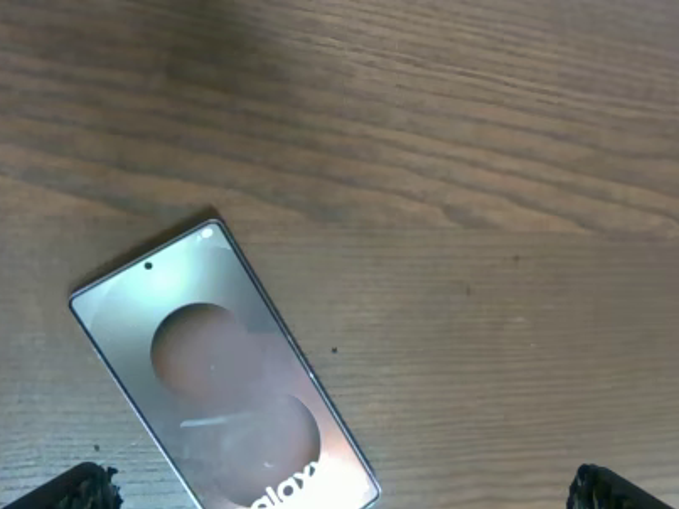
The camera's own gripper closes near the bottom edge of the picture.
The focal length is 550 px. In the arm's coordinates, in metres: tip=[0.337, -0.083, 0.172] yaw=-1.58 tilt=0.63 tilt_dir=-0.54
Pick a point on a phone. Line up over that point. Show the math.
Phone: pixel (182, 326)
Spot straight below the gripper: (216, 400)
Gap right in the picture ≈ -0.016 m
Gap up in the picture ≈ 0.035 m
Picture right, in the arm's axes = (cos(yaw), sin(yaw)) = (cos(-1.58), sin(-1.58)) = (-0.009, -1.000)
Picture up, in the arm's axes = (-sin(yaw), cos(yaw)) = (1.000, -0.009)
Move = gap right × picture right + gap up × picture up = -0.016 × (-0.009, -1.000) + 0.035 × (1.000, -0.009) = (0.035, 0.016) m
New position = tip + move = (0.337, -0.083) + (0.035, 0.016) = (0.372, -0.067) m
Length of the move = √(0.035² + 0.016²) = 0.038 m
Lined up already (within 0.02 m)? 0.038 ≥ 0.02, so no
